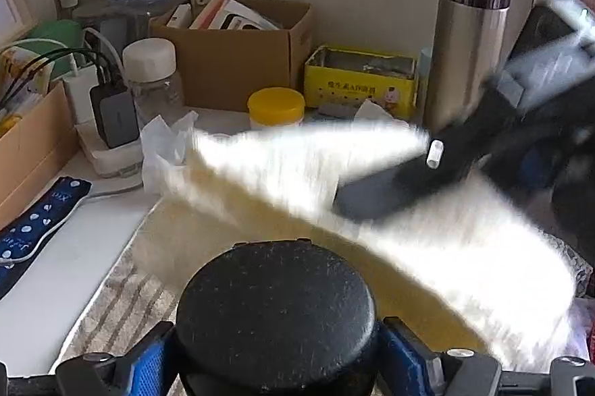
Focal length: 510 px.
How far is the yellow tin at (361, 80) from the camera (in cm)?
62.3
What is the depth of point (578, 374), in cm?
8.1
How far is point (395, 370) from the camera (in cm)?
11.2
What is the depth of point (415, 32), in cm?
64.7
